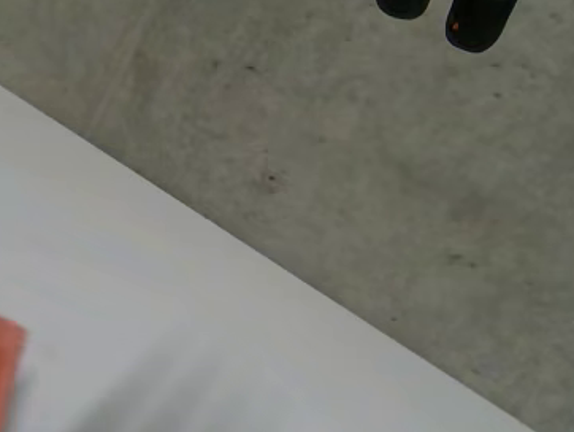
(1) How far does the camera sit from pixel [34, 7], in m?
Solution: Pixel [34, 7] sits about 0.686 m away.
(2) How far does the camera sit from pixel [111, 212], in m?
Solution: Pixel [111, 212] sits about 0.568 m away.
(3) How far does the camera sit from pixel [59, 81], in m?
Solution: Pixel [59, 81] sits about 0.699 m away.
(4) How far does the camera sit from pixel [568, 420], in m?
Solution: Pixel [568, 420] sits about 0.663 m away.
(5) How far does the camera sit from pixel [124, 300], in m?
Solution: Pixel [124, 300] sits about 0.446 m away.
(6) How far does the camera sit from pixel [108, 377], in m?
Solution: Pixel [108, 377] sits about 0.365 m away.
